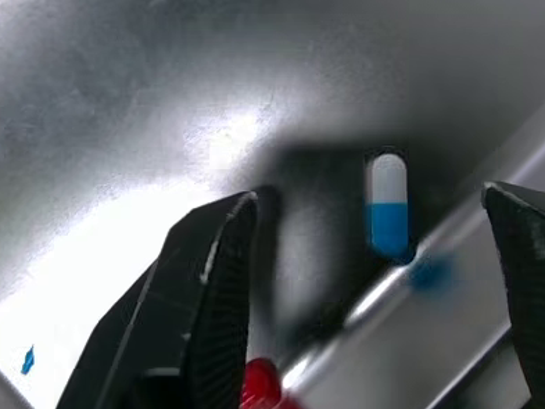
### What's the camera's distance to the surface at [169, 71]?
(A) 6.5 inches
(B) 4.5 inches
(B)

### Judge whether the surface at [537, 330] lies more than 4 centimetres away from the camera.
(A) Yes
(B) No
(A)

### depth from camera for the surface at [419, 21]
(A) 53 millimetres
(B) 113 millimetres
(B)

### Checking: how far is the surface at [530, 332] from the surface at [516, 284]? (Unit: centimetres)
0.9 centimetres

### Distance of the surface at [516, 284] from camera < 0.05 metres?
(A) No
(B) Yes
(A)

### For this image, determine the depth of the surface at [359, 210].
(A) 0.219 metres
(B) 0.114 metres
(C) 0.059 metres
(B)

